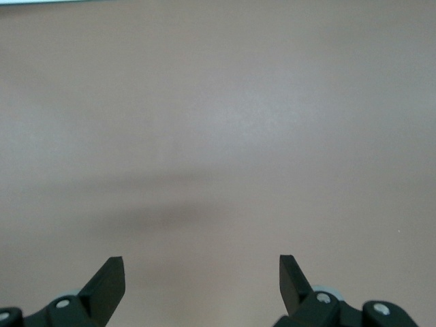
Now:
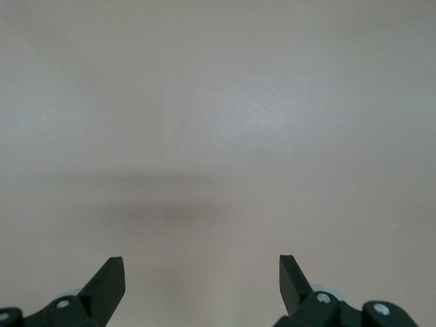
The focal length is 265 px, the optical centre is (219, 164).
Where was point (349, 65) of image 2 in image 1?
[336, 77]
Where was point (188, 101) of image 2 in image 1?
[177, 129]
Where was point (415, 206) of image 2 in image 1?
[418, 211]
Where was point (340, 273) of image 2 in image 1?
[351, 287]
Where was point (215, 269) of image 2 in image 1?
[223, 297]
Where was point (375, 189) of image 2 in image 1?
[375, 199]
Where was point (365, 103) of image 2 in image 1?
[356, 113]
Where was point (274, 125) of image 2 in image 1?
[268, 145]
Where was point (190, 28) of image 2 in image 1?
[172, 56]
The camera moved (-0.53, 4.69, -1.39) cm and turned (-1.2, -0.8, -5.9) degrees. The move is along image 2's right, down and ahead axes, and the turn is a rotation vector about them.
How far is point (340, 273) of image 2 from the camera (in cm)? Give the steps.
Same point in image 1: (351, 287)
Lens distortion: small
Corrected for the turn = (351, 287) rotated by (1.2, 0.8, 5.9) degrees = (341, 294)
Parallax in y = 294 − 273 = 21 px
Pixels from centre = 294 − 164 = 130 px
Depth = (focal length × move down − pixels from centre × move ahead) ÷ parallax = (265 × 4.69 − 130 × (-1.39)) ÷ 21 = (1242.85 − (-180.7)) ÷ 21 = 1423.55 ÷ 21 = 67.8 cm
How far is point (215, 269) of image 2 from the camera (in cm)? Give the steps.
Same point in image 1: (223, 297)
Lens distortion: small
Corrected for the turn = (223, 297) rotated by (1.2, 0.8, 5.9) degrees = (213, 290)
Parallax in y = 290 − 269 = 21 px
Pixels from centre = 290 − 164 = 126 px
Depth = (focal length × move down − pixels from centre × move ahead) ÷ parallax = (265 × 4.69 − 126 × (-1.39)) ÷ 21 = (1242.85 − (-175.14)) ÷ 21 = 1417.99 ÷ 21 = 67.5 cm
